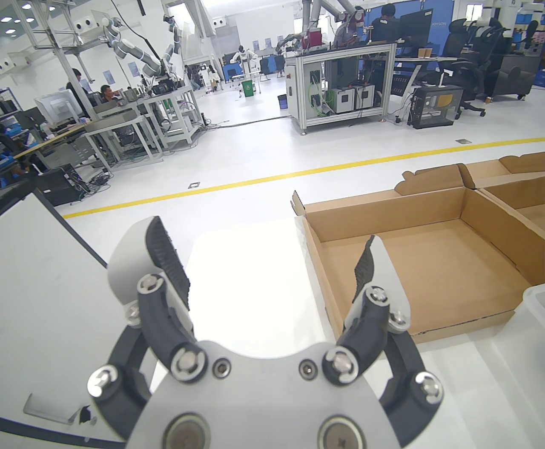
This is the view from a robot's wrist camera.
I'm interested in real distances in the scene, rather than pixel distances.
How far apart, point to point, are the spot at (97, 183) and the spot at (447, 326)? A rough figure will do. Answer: 389 cm
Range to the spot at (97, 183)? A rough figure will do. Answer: 291 cm
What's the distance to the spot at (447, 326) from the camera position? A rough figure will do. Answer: 21 cm
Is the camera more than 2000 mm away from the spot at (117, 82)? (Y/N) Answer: Y
